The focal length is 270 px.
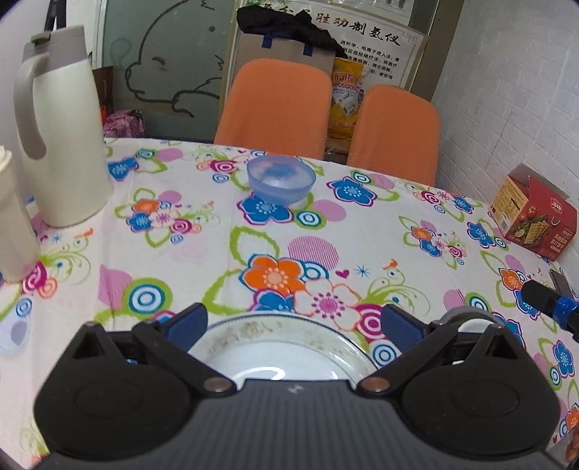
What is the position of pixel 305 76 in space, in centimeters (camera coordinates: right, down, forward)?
(2.4, -55.6, 79.5)

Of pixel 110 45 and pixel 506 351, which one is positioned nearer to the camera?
pixel 506 351

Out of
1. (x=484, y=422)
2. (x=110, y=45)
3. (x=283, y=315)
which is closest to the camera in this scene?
(x=484, y=422)

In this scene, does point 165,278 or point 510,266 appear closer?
point 165,278

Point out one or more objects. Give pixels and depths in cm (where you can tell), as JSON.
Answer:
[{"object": "white plate", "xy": [282, 355], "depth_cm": 21.1}, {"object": "red cracker box", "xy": [532, 218]}, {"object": "flowered tablecloth", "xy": [203, 253], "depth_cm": 29.9}, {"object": "poster", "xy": [362, 32], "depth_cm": 101.2}, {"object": "tall cream thermos jug", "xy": [60, 133]}, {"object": "translucent blue bowl", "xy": [280, 178], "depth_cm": 40.6}]

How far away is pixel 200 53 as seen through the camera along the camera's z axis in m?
1.106

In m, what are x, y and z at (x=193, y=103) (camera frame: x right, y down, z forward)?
(-0.596, -0.777, 1.298)

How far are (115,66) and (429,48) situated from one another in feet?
5.790

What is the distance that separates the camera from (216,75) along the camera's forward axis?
1203 mm

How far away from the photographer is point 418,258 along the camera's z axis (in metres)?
0.373

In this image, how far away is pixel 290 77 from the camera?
31.34 inches

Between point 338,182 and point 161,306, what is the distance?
0.364 meters

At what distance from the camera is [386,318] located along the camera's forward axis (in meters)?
0.135

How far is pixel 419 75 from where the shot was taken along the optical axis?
1.141 metres

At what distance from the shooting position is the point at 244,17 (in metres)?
0.850

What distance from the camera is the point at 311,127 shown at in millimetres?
851

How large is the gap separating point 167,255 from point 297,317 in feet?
0.562

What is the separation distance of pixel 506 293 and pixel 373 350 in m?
0.299
